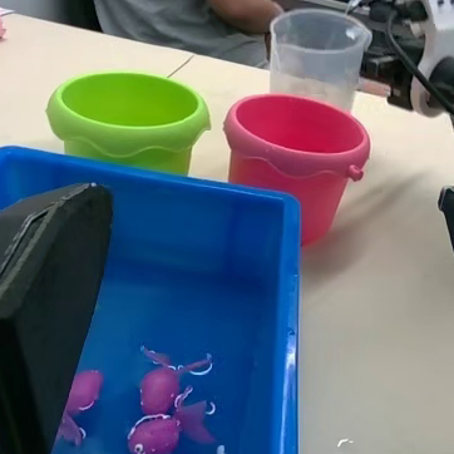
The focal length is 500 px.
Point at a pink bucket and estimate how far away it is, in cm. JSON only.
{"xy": [310, 156], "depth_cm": 33.2}
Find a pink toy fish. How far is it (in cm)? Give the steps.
Position in the image: (84, 393)
Opposite edges: (68, 440), (91, 370)
Span in the image = √((91 - 68)² + (440 - 370)²) = 74 px
Real span ≈ 3.3 cm
Depth = focal length × real span / span in the image = 500 × 3.3 / 74 = 22.3 cm
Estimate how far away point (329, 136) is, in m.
0.389
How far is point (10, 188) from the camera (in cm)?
30.7
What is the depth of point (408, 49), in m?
0.410
